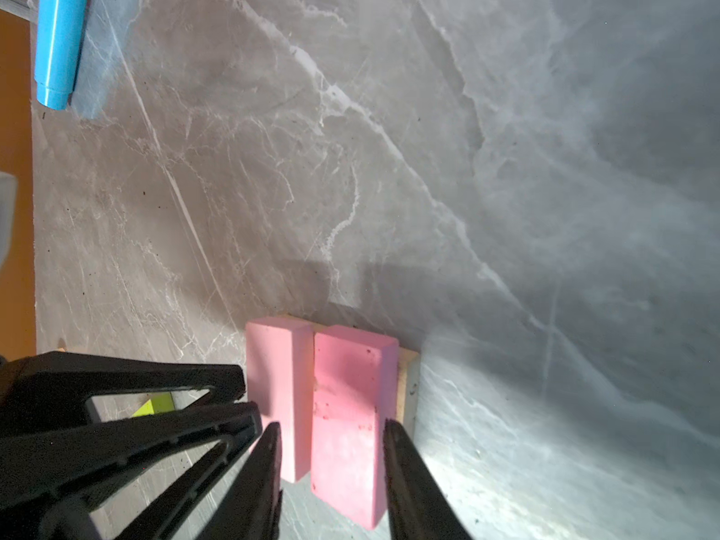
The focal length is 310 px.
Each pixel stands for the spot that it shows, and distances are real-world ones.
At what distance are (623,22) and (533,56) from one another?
0.02m

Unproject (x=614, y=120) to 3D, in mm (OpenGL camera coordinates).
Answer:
(72, 40, -94)

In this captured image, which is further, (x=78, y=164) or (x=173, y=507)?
(x=78, y=164)

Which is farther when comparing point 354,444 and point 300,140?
point 300,140

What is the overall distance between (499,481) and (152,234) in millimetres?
267

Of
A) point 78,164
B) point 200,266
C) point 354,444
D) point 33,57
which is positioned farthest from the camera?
point 33,57

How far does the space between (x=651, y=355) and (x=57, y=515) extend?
0.17m

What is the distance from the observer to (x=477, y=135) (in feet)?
0.37

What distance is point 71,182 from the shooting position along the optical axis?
0.33 meters

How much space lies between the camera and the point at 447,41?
0.12 metres

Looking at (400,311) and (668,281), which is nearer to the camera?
(668,281)

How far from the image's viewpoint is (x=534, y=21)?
0.335 ft

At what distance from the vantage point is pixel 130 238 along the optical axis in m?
0.26

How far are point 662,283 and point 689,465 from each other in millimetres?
46

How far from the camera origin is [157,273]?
0.23m

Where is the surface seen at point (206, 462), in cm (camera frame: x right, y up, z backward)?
(-5.9, -6.9, -11.6)

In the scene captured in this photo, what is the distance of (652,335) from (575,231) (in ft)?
0.11

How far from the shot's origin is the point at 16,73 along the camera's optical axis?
40.8cm

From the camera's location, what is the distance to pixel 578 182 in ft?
0.33

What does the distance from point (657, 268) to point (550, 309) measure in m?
0.03

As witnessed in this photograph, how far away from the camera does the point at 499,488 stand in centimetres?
11.6

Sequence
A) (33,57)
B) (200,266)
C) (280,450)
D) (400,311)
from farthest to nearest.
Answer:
(33,57)
(200,266)
(400,311)
(280,450)

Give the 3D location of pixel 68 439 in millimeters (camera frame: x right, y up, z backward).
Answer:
(-86, -46, -84)
